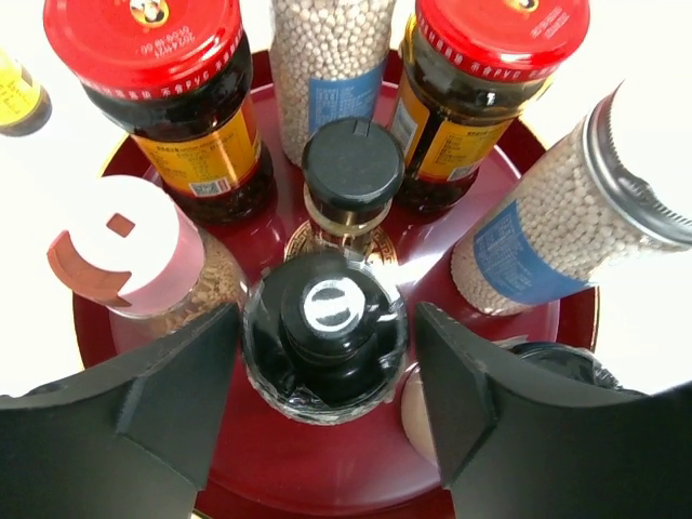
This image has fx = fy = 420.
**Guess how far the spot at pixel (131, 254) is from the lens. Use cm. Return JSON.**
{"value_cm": 14.6}

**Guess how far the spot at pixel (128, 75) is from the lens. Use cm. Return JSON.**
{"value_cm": 13.5}

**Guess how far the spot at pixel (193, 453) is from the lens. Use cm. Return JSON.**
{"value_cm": 10.5}

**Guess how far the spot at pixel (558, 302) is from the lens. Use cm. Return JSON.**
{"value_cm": 26.1}

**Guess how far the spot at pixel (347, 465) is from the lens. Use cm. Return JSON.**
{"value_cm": 23.0}

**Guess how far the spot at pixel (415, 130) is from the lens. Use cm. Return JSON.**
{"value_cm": 20.3}

